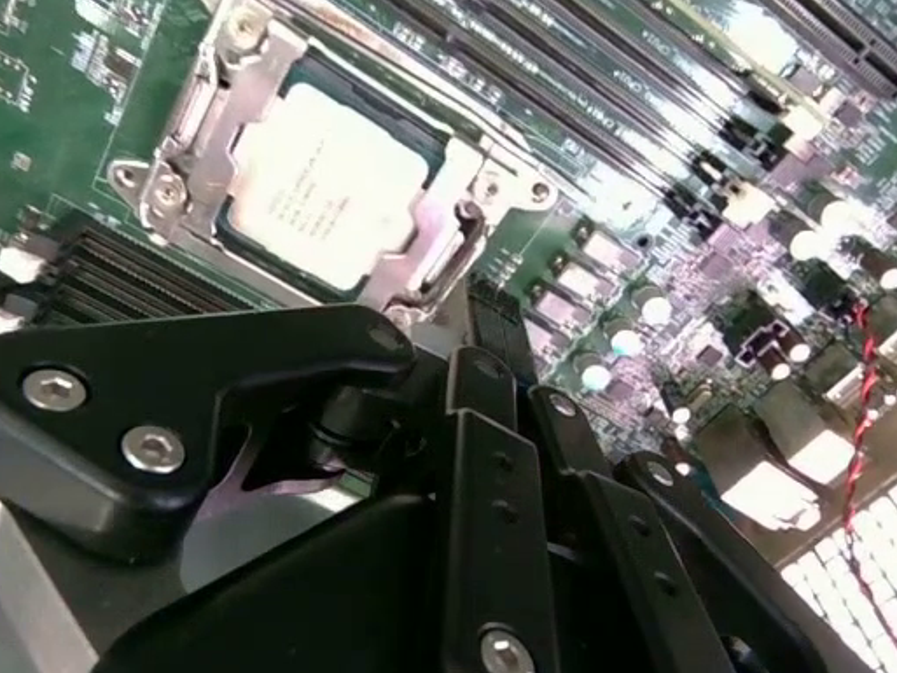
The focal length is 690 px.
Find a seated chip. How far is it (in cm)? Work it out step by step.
Pixel: (322, 168)
Endpoints: (241, 280), (394, 44)
Size in pixels = sqrt((394 - 241)**2 + (280 - 44)**2) = 281 px
Physical size ~ 7.5 cm
Distance from the camera = focal length * physical size / size in pixels = 690 * 7.5 / 281 = 18.4 cm
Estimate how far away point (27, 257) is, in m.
0.18
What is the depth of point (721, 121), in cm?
16.6
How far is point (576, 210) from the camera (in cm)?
18.3
